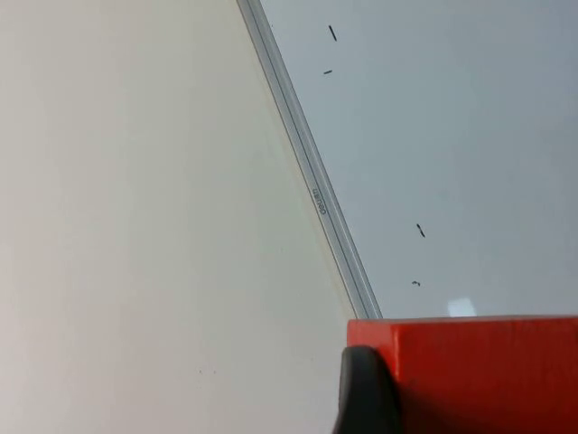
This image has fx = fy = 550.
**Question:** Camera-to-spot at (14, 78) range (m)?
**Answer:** 0.455 m

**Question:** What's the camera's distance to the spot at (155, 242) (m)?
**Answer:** 0.421 m

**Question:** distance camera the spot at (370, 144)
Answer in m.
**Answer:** 0.458 m

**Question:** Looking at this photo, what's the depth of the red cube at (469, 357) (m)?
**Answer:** 0.109 m

